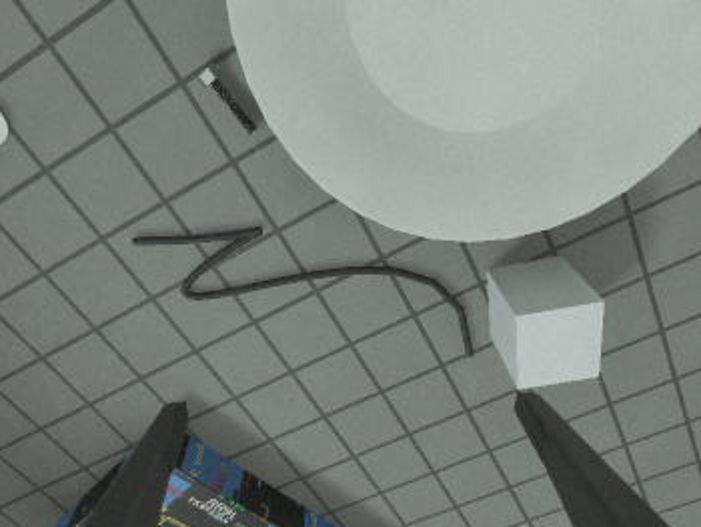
Q: Give the 3D distance separating the block at column 545, row 321 and the plate at column 493, row 55. Report lengths in metres.
A: 0.107
Q: How far does the block at column 545, row 321 lie from the point of view of this shot? Report lengths in metres.
A: 0.217
Q: What's the distance from my viewpoint to the bolt at column 211, row 79? Report lengths in metres.
A: 0.205
Q: What distance separates the plate at column 493, row 55 from the camera? Report lengths in metres.
A: 0.211
Q: Next: pixel column 445, row 483 or pixel column 233, row 25, which is closer to the camera?
A: pixel column 233, row 25
Q: Along the viewing direction, how far away is pixel column 399, row 243? Report lengths in metres.
A: 0.247
Q: Of pixel column 359, row 233 and pixel column 215, row 33, which lies nearer to the camera?
A: pixel column 215, row 33
Q: At what distance from the camera does pixel column 217, row 481 appear? Report lengths in metres.
A: 0.280
